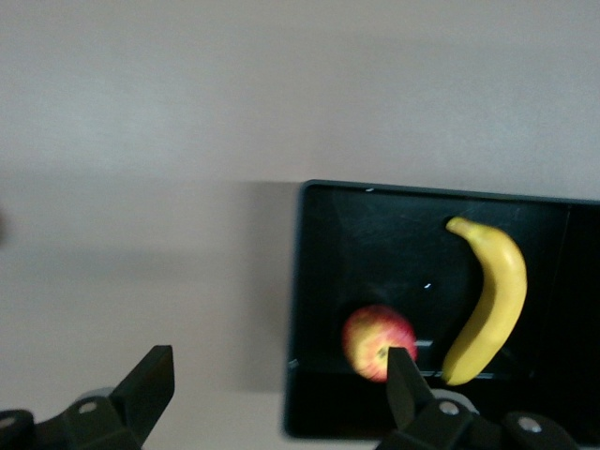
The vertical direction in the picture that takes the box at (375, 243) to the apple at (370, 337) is down.
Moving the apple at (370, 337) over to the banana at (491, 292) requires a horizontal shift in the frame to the right.
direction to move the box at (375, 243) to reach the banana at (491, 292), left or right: right
